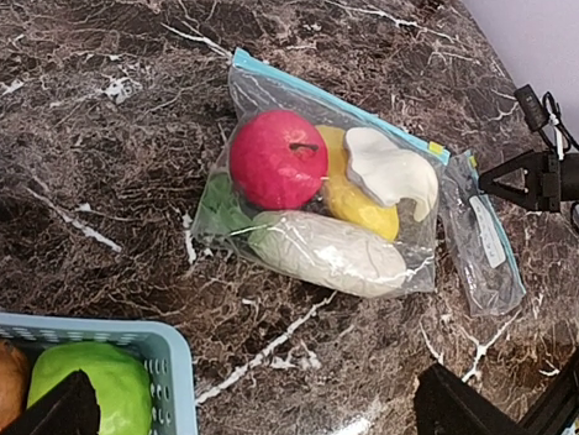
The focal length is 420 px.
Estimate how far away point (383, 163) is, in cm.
31.9
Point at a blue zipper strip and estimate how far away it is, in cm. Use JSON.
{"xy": [243, 61], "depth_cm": 36.4}
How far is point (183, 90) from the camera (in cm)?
37.5
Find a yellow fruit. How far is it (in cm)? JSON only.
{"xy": [348, 203], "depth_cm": 33.2}
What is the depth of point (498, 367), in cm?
38.0
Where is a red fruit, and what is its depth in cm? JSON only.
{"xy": [279, 151], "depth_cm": 30.4}
